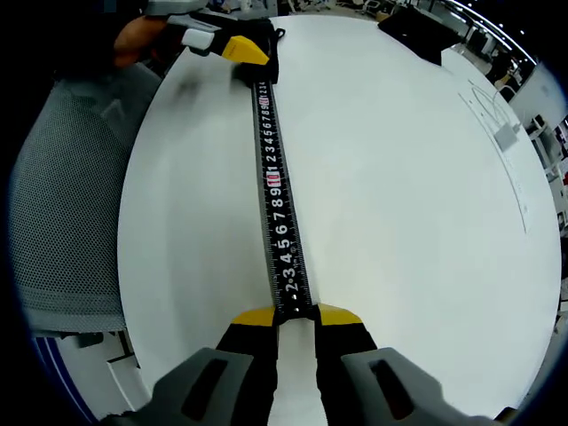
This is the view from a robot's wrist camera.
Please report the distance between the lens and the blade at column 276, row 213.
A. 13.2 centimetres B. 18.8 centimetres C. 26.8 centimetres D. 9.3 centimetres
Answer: A
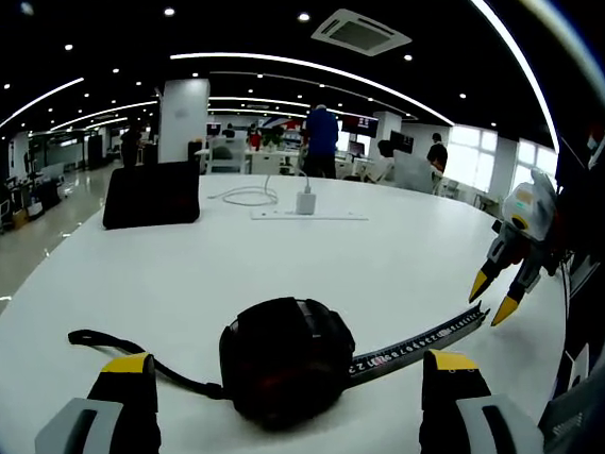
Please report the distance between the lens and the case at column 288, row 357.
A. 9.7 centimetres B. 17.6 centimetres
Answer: A
